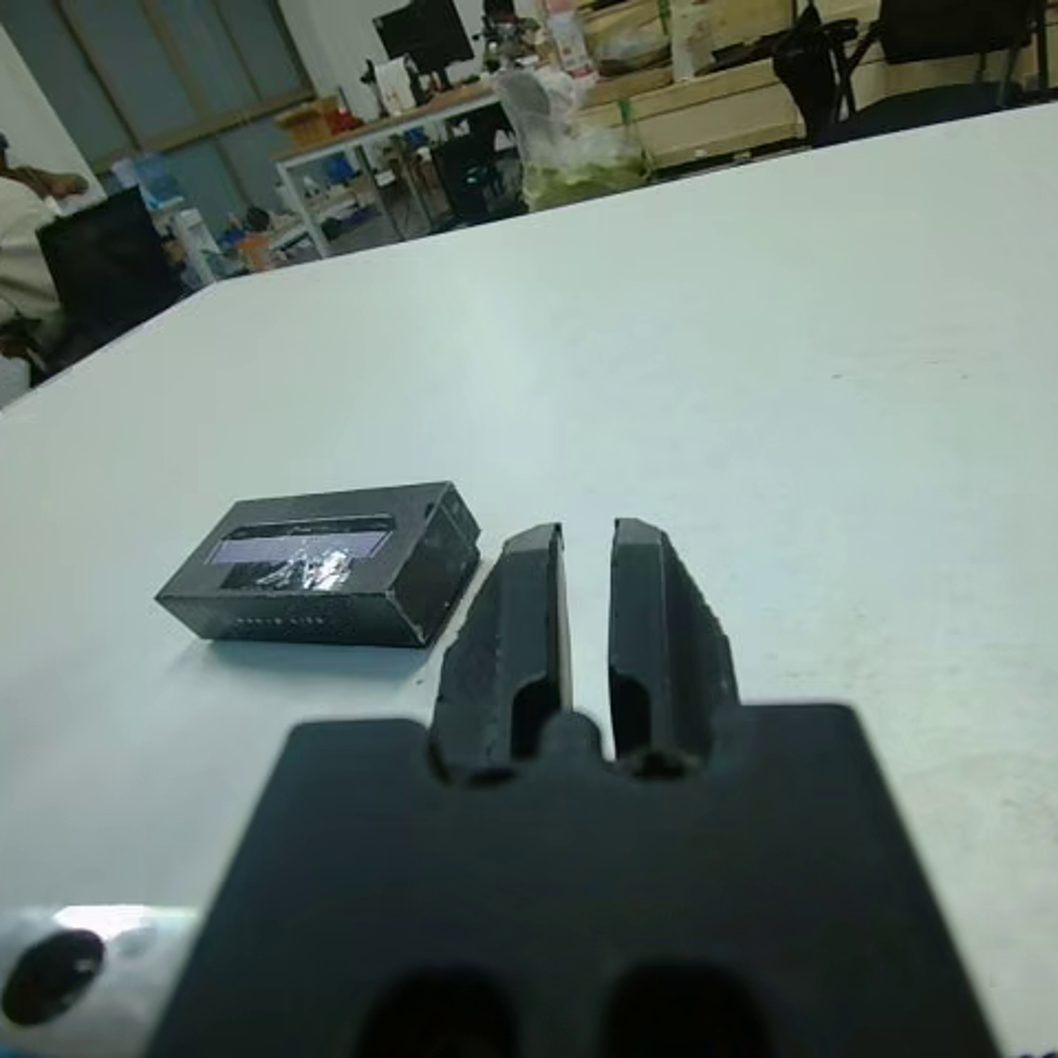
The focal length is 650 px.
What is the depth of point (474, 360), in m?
0.42
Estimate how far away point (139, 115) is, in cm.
365.7
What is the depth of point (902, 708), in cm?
16.0
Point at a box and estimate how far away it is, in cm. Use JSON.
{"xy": [369, 567], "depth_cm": 22.1}
